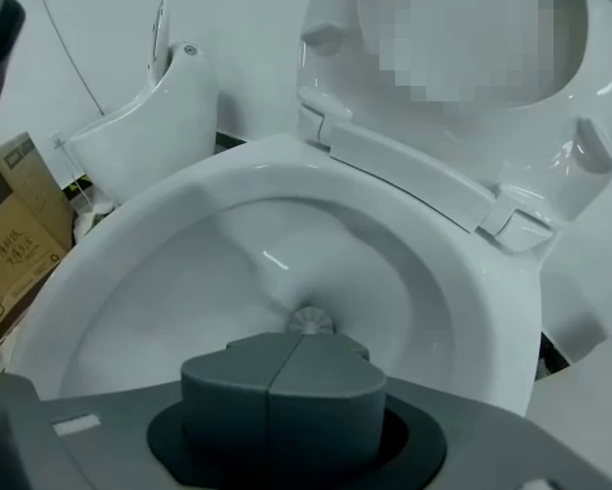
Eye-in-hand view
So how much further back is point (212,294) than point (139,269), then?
About 7.2 centimetres
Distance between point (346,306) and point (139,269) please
About 28.0 centimetres
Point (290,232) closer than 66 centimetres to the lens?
Yes
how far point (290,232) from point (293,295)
About 10.5 centimetres
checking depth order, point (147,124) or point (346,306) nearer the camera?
Point (346,306)
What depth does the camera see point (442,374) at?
About 12.0 centimetres
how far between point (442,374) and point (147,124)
About 96.7 centimetres
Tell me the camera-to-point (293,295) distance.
About 30.8 centimetres
